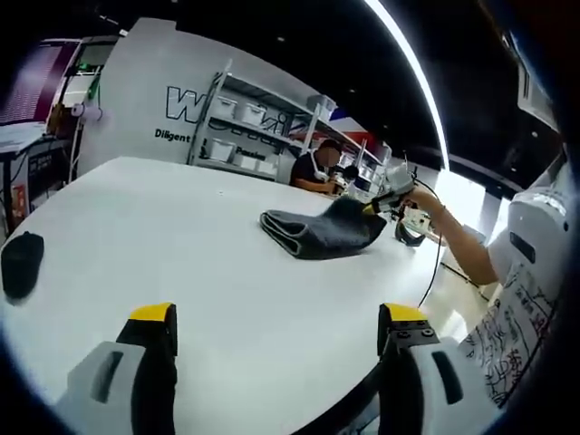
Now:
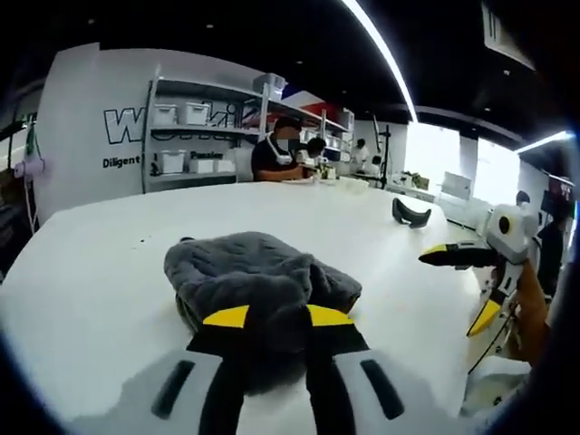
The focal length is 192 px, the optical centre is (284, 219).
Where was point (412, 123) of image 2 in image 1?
[444, 171]
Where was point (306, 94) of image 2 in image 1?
[352, 121]
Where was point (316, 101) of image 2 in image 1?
[359, 130]
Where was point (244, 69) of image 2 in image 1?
[302, 85]
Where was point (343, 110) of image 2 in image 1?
[382, 143]
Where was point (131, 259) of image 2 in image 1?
[217, 199]
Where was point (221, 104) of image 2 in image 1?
[274, 111]
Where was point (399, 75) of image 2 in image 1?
[438, 121]
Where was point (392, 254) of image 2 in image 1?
[384, 248]
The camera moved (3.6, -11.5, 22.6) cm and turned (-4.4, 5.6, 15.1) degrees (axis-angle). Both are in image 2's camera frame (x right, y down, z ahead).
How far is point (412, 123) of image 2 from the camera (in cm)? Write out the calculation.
In image 1: (444, 171)
Lens distortion: too large to triangulate
Depth ≈ 443.7 cm
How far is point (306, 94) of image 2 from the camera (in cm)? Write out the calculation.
In image 1: (352, 121)
Lens distortion: too large to triangulate
Depth ≈ 382.7 cm
